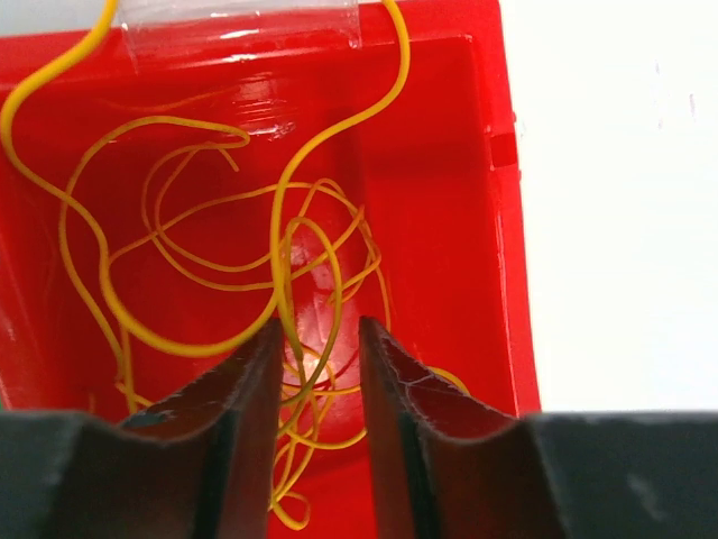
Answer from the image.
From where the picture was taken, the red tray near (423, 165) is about 139 millimetres away.
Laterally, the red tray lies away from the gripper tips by 30 millimetres right.
